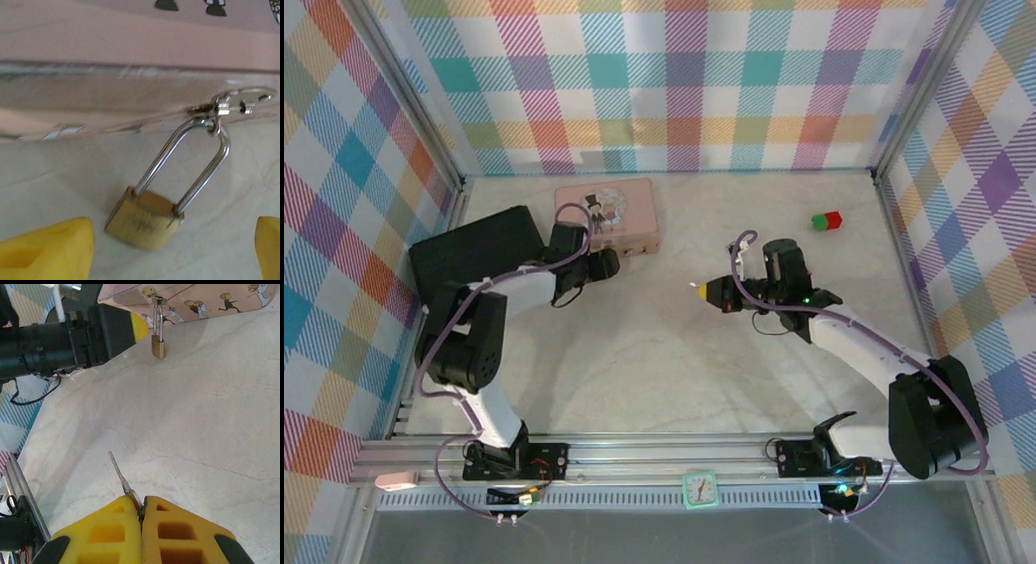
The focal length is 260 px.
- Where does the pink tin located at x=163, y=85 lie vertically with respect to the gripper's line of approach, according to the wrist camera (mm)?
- Up by 54mm.
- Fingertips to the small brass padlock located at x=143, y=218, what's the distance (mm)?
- Approximately 27mm.
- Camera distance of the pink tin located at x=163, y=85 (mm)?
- Approximately 66mm.
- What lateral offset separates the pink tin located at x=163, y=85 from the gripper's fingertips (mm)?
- Left by 3mm.
